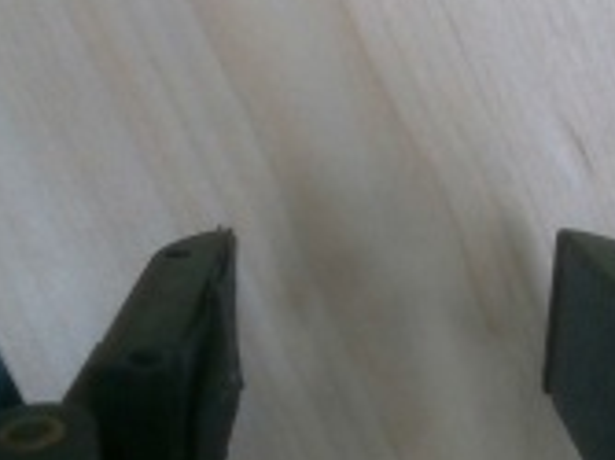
As for the spot at x=248, y=174 and the spot at x=565, y=384, the farther away is the spot at x=248, y=174.
The picture puts the spot at x=583, y=93 at a depth of 115 mm.
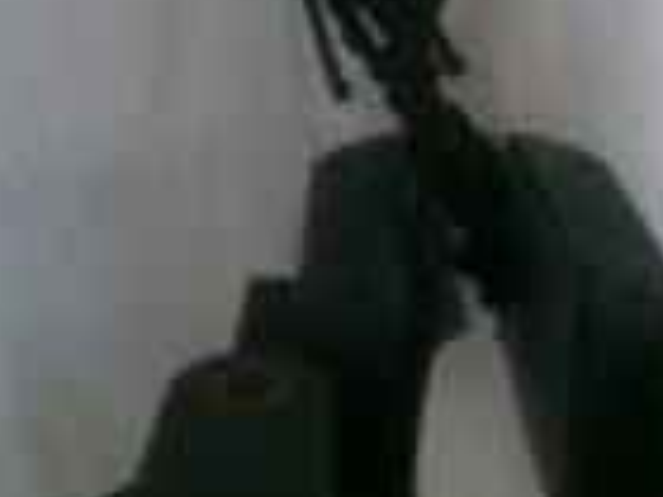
As for the spot at x=646, y=442 and the spot at x=471, y=338, the farther away is the spot at x=471, y=338.
The picture puts the spot at x=409, y=59 at a depth of 102 mm.
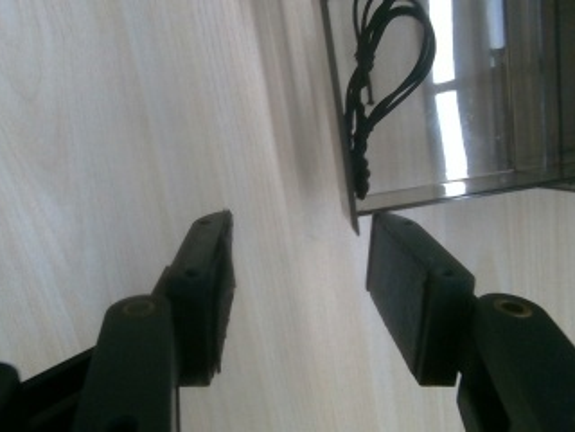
As for the spot at x=214, y=81 and the spot at x=331, y=382, the farther away is the spot at x=331, y=382.
The picture puts the spot at x=191, y=74 at a depth of 166 mm.
